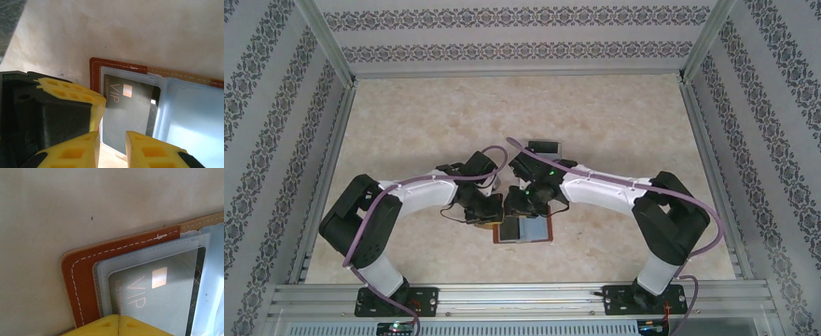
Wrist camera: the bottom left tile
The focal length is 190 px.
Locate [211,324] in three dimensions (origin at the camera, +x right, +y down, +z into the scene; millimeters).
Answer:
(68, 50, 123)

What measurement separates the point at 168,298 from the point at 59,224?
6.7 cm

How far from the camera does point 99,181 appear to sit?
0.067m

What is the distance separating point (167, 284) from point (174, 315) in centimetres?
2.6

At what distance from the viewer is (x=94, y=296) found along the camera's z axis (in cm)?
8.3

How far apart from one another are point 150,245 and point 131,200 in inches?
0.88

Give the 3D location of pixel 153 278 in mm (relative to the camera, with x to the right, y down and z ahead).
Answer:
(20, 12, 88)

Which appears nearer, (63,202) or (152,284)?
(63,202)

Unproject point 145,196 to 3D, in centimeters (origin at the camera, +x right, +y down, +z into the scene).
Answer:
(1.4, -2.3, 7.8)

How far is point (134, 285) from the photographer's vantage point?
0.282ft

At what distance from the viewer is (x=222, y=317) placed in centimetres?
12.5

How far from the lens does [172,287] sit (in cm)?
9.5

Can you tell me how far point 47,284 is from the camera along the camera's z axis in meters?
0.075

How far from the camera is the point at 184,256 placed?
9.1 centimetres

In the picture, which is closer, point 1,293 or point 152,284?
point 1,293

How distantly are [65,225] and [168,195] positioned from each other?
47 millimetres

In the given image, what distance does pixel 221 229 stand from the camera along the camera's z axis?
0.095 m

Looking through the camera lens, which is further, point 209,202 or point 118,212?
point 209,202

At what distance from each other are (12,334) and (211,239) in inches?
4.11

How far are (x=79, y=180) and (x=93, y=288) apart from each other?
0.044m

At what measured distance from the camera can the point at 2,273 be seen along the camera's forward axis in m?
0.066
